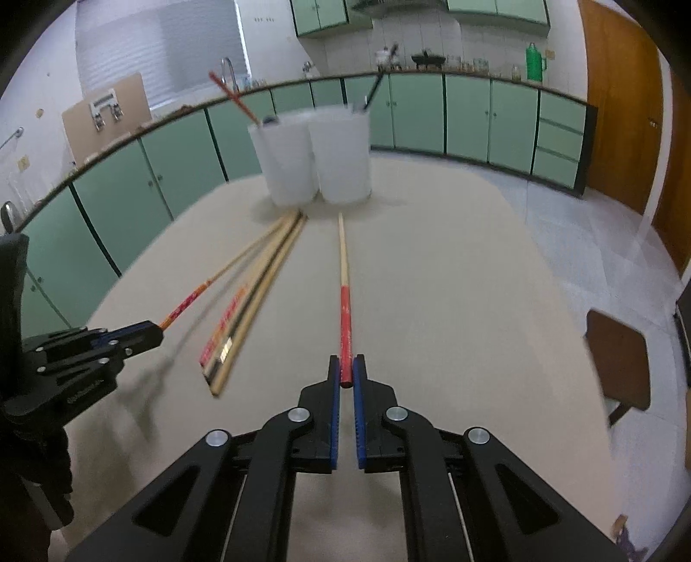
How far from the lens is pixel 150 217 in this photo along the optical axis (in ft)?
3.634

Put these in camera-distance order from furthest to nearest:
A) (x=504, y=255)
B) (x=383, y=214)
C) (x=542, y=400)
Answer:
(x=383, y=214) → (x=504, y=255) → (x=542, y=400)

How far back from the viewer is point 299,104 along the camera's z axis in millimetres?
1598

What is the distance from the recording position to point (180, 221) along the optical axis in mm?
402

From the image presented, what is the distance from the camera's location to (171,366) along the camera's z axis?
18.4 cm

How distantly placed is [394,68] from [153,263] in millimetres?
2379

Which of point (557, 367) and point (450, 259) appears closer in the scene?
point (557, 367)

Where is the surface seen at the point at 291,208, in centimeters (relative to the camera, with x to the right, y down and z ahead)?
(-7.5, -11.9, 34.6)

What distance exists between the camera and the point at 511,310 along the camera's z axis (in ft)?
0.592

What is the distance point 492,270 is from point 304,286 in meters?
0.171

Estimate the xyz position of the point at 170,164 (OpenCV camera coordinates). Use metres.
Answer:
(-0.954, -0.713, 1.085)

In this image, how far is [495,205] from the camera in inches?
11.68

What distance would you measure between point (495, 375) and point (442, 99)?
216.3 centimetres

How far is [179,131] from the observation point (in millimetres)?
1034

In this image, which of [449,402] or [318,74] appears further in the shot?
[318,74]

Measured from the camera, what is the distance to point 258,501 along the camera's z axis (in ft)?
0.136

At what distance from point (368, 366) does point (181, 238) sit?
35.0 centimetres
